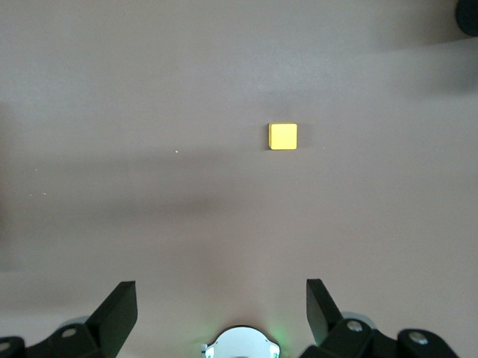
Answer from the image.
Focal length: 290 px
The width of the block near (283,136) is 5.7 cm.
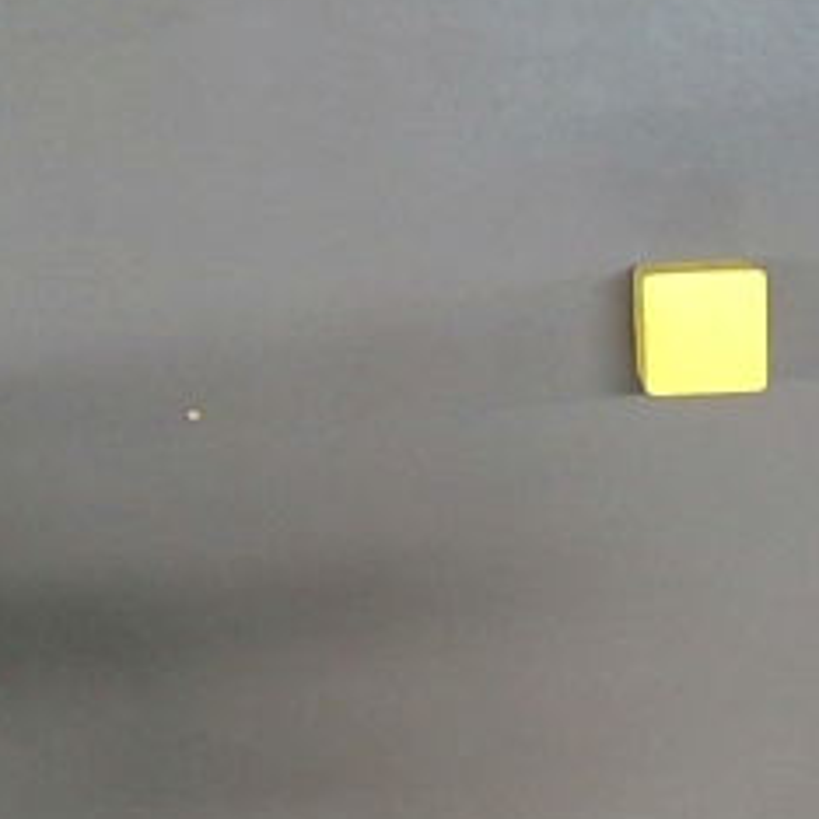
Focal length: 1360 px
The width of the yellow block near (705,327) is 5.5 cm.
